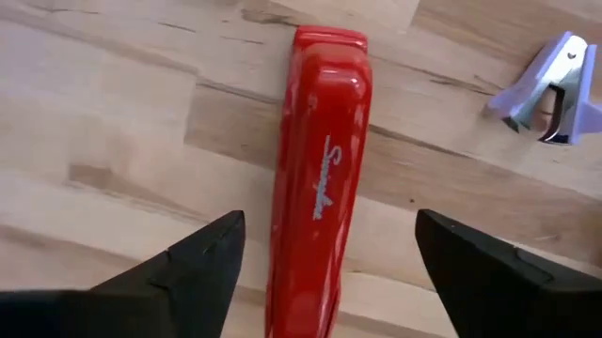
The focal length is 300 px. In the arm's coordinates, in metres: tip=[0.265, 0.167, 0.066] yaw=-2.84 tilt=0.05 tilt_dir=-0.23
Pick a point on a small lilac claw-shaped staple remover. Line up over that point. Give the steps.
Small lilac claw-shaped staple remover: at (544, 84)
Going straight down, the gripper lands at: (334, 201)
Gap right in the image ≈ 0.109 m
Gap up in the image ≈ 0.045 m
Image right, in the arm's axes = (cos(yaw), sin(yaw)) = (cos(-2.84), sin(-2.84)) = (-0.955, -0.297)
Image up, in the arm's axes = (-sin(yaw), cos(yaw)) = (0.297, -0.955)
Move = gap right · image right + gap up · image up = 0.109 · (-0.955, -0.297) + 0.045 · (0.297, -0.955) = (-0.091, -0.075) m
New position = tip + move = (0.265, 0.167) + (-0.091, -0.075) = (0.174, 0.092) m
Length of the move = √((-0.091)² + (-0.075)²) = 0.118 m
Lined up already (within 0.02 m)? 0.118 ≥ 0.02, so no
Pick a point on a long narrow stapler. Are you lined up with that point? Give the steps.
Long narrow stapler: at (316, 178)
Going straight down, the gripper lands at: (334, 201)
Gap right in the image ≈ -0.007 m
Gap up in the image ≈ 0.011 m
Image right, in the arm's axes = (cos(yaw), sin(yaw)) = (cos(-2.84), sin(-2.84)) = (-0.955, -0.297)
Image up, in the arm's axes = (-sin(yaw), cos(yaw)) = (0.297, -0.955)
Move = gap right · image right + gap up · image up = -0.007 · (-0.955, -0.297) + 0.011 · (0.297, -0.955) = (0.010, -0.008) m
New position = tip + move = (0.265, 0.167) + (0.010, -0.008) = (0.275, 0.159) m
Length of the move = √(0.010² + (-0.008)²) = 0.013 m
Lined up (within 0.02 m)? 0.013 < 0.02, so yes
